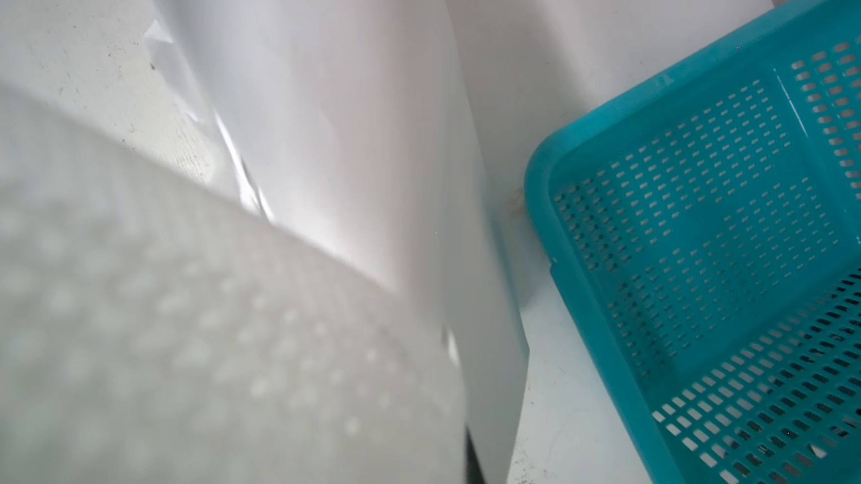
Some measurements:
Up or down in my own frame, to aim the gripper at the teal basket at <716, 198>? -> Go down.
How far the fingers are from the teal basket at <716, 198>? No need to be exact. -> 14in in a straight line.
